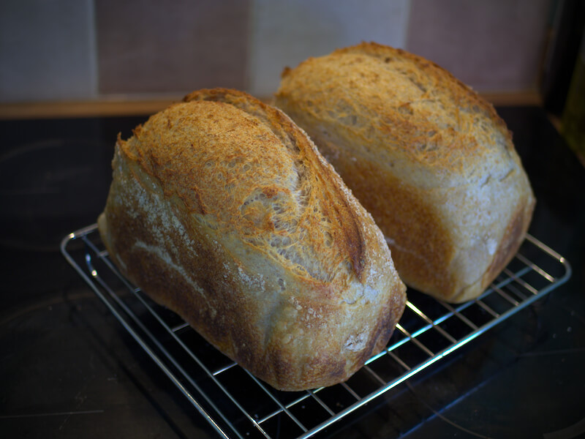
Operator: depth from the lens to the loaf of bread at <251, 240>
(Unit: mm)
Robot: The camera is 532 mm from the loaf of bread at <251, 240>.
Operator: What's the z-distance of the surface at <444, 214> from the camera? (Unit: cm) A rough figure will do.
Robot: Roughly 61 cm.
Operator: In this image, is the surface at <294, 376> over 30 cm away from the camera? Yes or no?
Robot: Yes
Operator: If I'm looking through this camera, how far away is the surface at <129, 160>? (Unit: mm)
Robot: Looks like 589 mm.
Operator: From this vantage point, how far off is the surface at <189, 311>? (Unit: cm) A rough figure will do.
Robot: It's 59 cm away.
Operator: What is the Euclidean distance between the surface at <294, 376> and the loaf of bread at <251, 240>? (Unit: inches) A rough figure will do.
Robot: Looks like 3 in.
